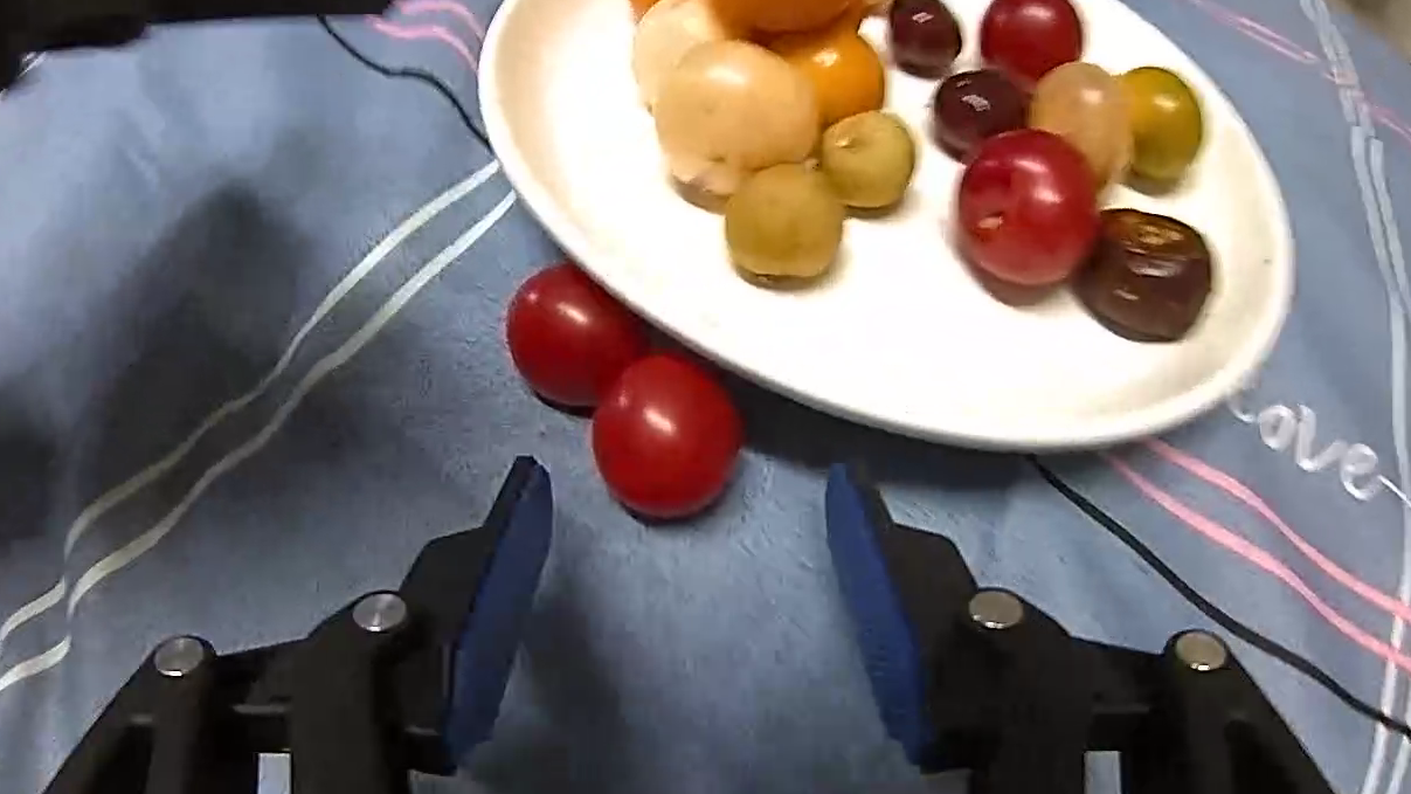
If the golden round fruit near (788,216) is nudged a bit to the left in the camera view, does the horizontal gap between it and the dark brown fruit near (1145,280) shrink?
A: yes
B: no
B

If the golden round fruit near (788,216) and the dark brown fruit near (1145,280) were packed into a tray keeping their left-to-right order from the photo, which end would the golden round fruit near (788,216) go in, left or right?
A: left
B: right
A

